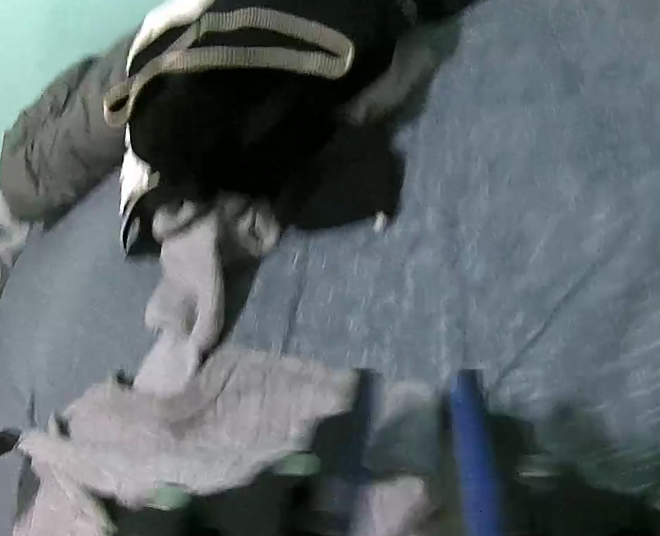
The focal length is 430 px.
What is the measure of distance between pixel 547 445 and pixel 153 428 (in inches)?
9.96

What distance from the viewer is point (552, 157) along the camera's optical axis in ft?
0.765

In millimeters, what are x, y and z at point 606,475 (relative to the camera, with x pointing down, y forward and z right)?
(84, 131, 105)

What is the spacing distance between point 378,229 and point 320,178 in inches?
2.48

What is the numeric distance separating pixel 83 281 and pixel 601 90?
2.100 feet

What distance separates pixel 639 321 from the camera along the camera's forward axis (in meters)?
0.155

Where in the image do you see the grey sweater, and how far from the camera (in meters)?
[221,423], 0.244 meters

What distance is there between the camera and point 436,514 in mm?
158

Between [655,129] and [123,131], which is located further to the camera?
[123,131]

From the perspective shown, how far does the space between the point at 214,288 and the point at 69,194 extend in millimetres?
700

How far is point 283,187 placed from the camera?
320 millimetres

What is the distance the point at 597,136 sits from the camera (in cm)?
22.0

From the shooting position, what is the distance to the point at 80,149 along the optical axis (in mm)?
724

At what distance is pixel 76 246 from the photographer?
665 millimetres

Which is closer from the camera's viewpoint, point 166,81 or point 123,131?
point 166,81

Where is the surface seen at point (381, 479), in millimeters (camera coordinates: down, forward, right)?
(97, 180, 20)

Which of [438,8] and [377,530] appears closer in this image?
[377,530]

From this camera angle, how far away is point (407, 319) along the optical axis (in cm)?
22.9
